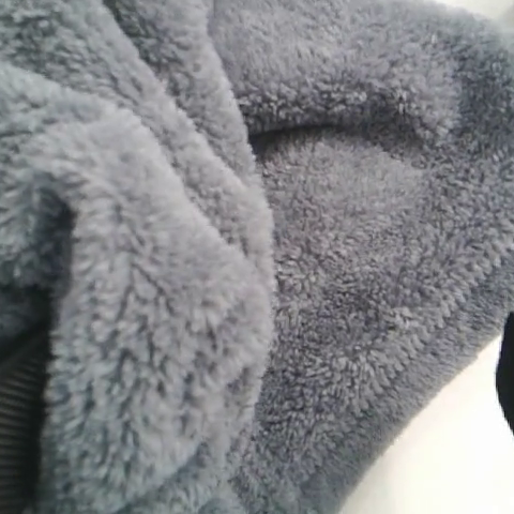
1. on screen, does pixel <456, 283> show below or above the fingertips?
Pixel <456, 283> appears above the fingertips in the image.
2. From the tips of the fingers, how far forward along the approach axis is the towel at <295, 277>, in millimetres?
Something like 43 millimetres.
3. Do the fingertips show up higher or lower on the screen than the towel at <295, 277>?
The fingertips are lower in the picture.
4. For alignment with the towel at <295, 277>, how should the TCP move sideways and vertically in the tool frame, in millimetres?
Just 1 millimetre to the right and 4 millimetres up.
